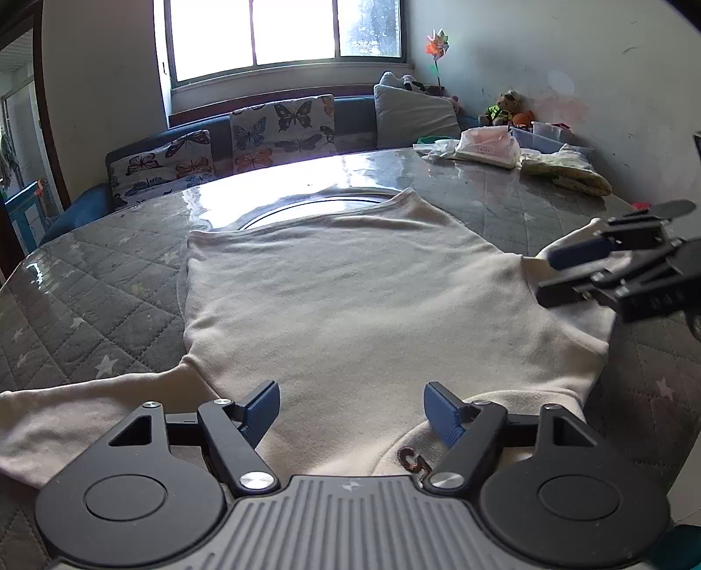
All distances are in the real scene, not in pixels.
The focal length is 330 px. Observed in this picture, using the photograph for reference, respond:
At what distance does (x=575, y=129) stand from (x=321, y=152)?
1.495 m

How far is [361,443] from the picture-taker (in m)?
0.150

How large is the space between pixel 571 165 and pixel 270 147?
60.74 inches

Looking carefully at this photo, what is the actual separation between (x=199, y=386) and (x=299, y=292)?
0.117 meters

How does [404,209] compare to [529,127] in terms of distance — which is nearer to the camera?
[404,209]

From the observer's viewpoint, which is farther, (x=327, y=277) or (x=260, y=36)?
(x=260, y=36)

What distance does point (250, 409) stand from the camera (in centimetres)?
10.1

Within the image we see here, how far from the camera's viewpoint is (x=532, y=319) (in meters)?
0.211

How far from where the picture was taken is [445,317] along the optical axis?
0.224m

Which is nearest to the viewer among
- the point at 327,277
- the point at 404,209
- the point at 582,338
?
the point at 582,338

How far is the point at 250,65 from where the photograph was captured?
200.8 centimetres

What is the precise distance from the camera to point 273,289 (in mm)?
266

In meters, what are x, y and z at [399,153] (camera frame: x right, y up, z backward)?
(0.095, 0.322, -0.618)

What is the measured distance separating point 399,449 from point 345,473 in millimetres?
27

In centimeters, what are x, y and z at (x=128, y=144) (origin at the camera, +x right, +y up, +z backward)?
(-134.2, 97.8, -141.3)

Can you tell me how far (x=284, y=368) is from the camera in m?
0.192

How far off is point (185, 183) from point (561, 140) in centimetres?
195.3

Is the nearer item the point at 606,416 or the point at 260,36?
the point at 606,416

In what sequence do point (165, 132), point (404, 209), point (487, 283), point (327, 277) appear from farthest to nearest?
point (165, 132), point (404, 209), point (327, 277), point (487, 283)

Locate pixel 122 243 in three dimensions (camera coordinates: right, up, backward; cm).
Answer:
(-33.3, 9.4, -37.6)

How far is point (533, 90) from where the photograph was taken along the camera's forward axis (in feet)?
4.744

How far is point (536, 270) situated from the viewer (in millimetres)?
244

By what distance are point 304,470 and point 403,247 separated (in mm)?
231
